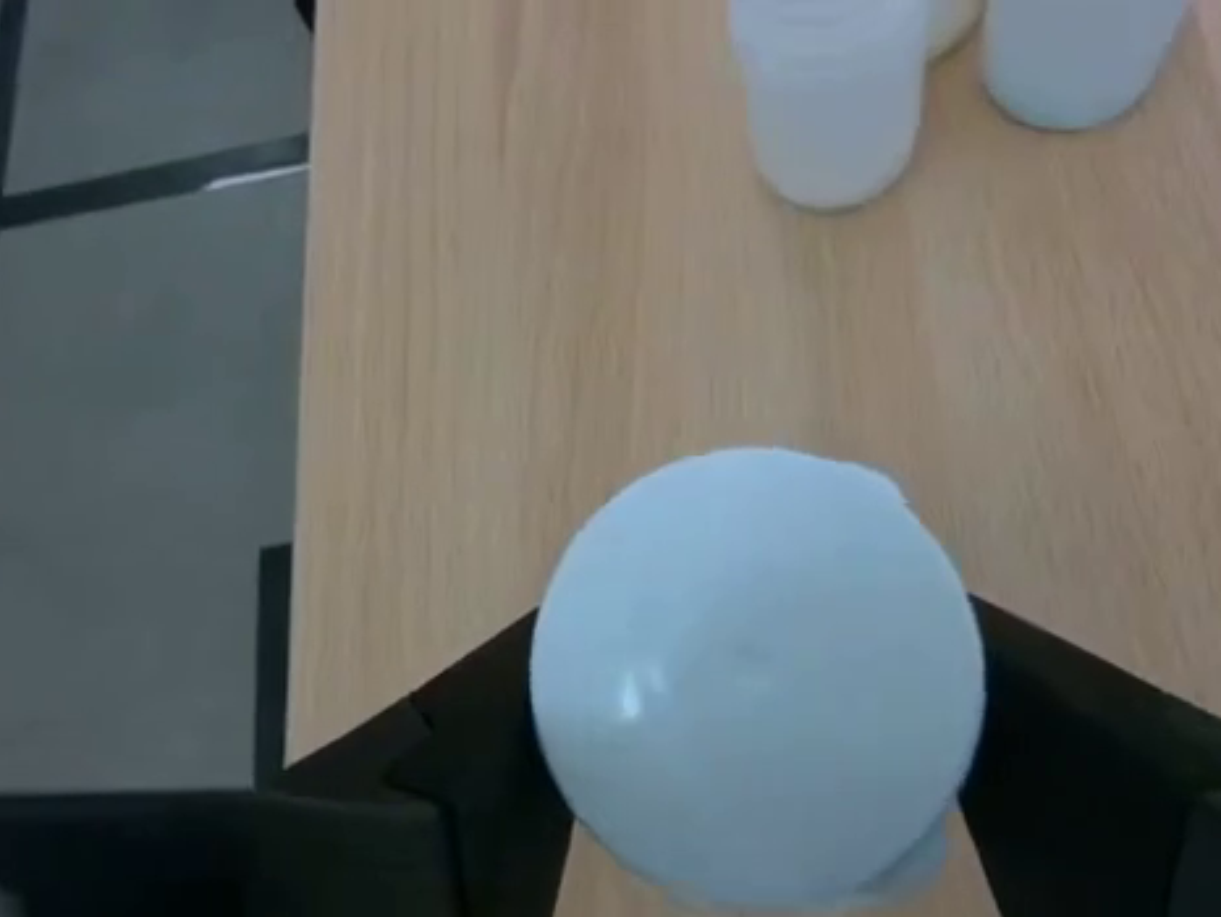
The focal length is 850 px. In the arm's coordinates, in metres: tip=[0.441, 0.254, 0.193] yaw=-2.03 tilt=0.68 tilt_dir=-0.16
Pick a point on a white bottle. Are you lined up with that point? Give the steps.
White bottle: pixel (753, 674)
Going straight down, the gripper lands at: (755, 629)
Error right in the picture ≈ 0.005 m
Error up in the picture ≈ -0.009 m
Picture right, in the arm's axes = (cos(yaw), sin(yaw)) = (cos(-2.03), sin(-2.03)) = (-0.443, -0.896)
Picture up, in the arm's axes = (-sin(yaw), cos(yaw)) = (0.896, -0.443)
Move = error right · picture right + error up · picture up = 0.005 · (-0.443, -0.896) + (-0.009) · (0.896, -0.443) = (-0.010, 0.000) m
New position = tip + move = (0.441, 0.254) + (-0.010, 0.000) = (0.431, 0.254) m
Length of the move = √((-0.010)² + 0.000²) = 0.010 m
Lined up (within 0.02 m)? 0.010 < 0.02, so yes
